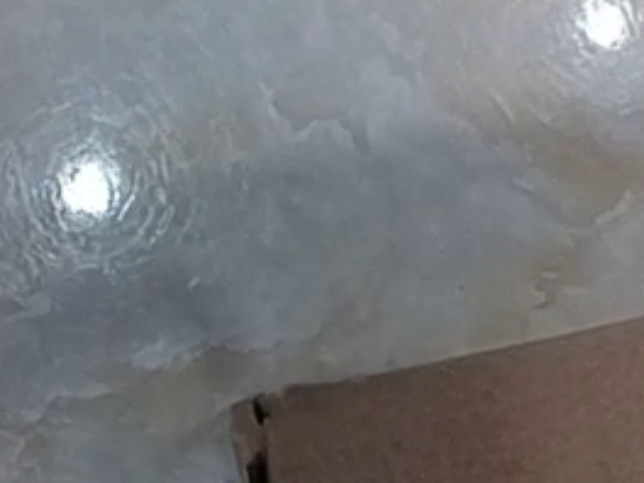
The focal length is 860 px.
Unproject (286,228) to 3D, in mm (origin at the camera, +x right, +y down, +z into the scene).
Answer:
(-8, -3, 194)

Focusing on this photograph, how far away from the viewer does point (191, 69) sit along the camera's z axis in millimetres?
194

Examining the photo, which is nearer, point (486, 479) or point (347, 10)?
point (486, 479)

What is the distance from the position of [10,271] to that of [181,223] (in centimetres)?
4.0

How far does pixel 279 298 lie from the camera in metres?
0.19

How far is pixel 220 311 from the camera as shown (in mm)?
191

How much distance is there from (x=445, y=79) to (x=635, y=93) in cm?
5.1

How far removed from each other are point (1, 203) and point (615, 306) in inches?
5.81

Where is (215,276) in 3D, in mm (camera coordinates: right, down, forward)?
(-24, 8, 191)

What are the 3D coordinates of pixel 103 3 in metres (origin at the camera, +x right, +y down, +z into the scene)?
(-0.051, -0.056, 0.193)

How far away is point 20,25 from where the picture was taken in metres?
0.19

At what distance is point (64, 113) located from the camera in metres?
0.19

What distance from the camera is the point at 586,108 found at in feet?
0.68

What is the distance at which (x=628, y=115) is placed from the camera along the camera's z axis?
0.21m

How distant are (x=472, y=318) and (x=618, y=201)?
0.05m

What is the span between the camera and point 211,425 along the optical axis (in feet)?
0.62

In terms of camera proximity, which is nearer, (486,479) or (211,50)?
(486,479)

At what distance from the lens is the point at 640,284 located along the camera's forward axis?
204 millimetres

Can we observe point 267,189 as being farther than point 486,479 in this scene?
Yes

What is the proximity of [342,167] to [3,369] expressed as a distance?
3.53 inches

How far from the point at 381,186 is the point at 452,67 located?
34mm
